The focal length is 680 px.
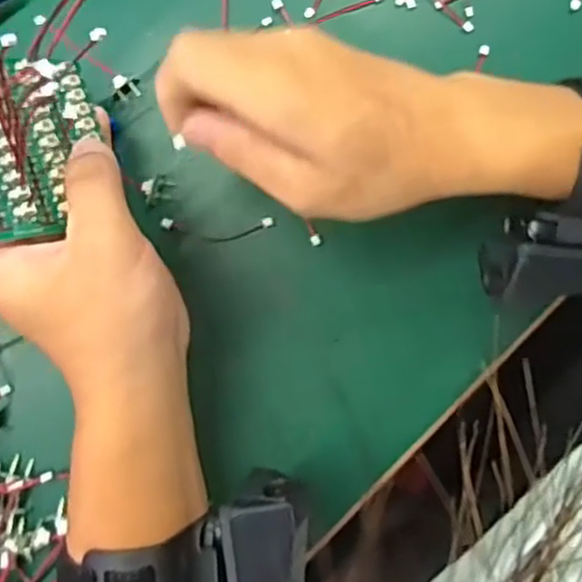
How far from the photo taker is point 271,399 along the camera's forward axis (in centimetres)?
35.3

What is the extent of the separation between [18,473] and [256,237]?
6.10 inches

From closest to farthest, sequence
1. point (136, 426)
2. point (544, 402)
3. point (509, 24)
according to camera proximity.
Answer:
point (136, 426) → point (509, 24) → point (544, 402)

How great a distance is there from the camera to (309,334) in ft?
1.172

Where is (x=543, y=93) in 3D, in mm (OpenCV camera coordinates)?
(104, -81, 264)

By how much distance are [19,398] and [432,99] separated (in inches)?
9.65

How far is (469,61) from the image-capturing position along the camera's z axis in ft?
1.112

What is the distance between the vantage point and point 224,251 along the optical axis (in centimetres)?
34.9

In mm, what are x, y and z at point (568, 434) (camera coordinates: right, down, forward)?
(198, 99, 492)

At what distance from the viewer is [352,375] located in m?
0.358

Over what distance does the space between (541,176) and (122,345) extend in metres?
0.174

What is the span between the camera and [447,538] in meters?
0.492

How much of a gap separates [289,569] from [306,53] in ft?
0.650

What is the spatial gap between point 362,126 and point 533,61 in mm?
172

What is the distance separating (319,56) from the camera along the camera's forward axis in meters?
0.236

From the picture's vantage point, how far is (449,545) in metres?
0.491

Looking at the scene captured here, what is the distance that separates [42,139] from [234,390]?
14.8 cm

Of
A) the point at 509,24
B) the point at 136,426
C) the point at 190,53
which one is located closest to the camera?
the point at 190,53

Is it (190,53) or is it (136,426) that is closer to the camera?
(190,53)

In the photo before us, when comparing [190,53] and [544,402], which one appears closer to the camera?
[190,53]

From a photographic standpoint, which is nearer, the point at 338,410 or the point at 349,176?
the point at 349,176

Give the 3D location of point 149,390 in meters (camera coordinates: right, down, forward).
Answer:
(-0.054, 0.036, 0.281)

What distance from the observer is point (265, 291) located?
35.4cm
